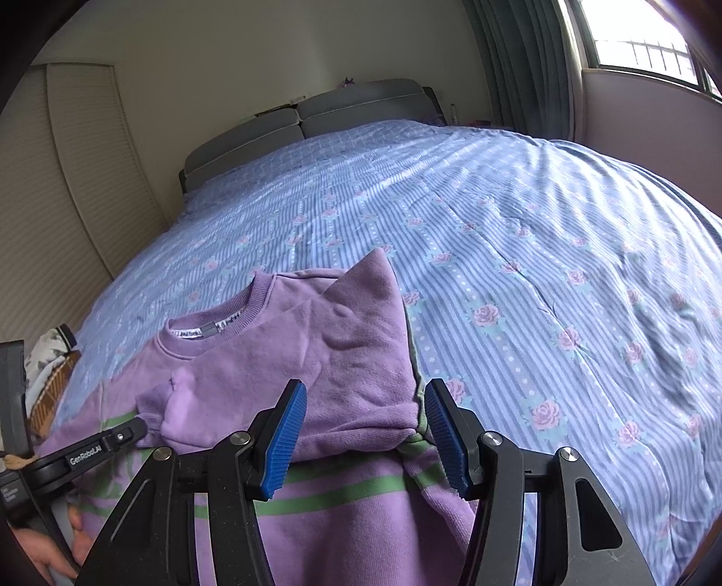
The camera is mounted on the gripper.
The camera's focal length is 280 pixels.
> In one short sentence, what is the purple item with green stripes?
It is a sweatshirt.
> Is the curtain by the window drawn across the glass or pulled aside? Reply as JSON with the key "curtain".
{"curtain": "pulled aside"}
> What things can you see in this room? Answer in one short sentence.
A bed with a headboard, a purple sweatshirt, a window, a dark curtain, a wicker basket and black grippers are in view.
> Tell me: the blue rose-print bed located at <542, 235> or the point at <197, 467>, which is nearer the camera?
point at <197, 467>
